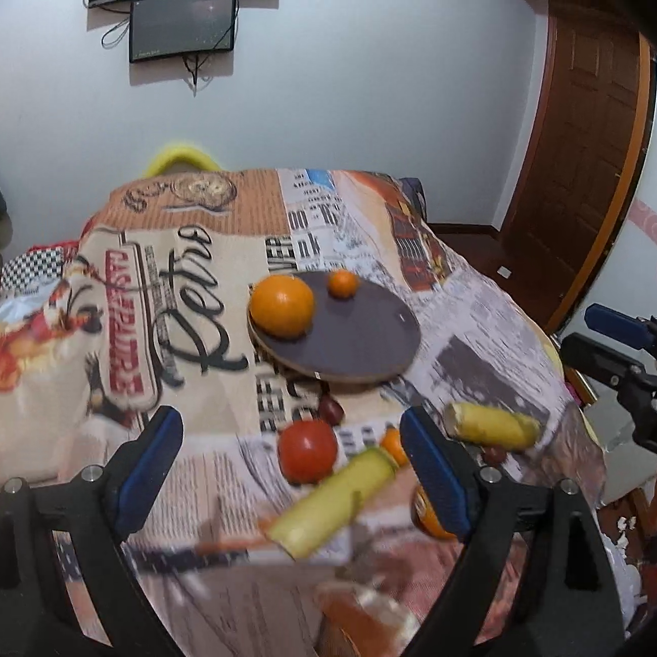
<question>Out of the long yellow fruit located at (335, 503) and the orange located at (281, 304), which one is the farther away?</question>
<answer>The orange.</answer>
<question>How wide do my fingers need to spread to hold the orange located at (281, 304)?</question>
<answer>0.063 meters.</answer>
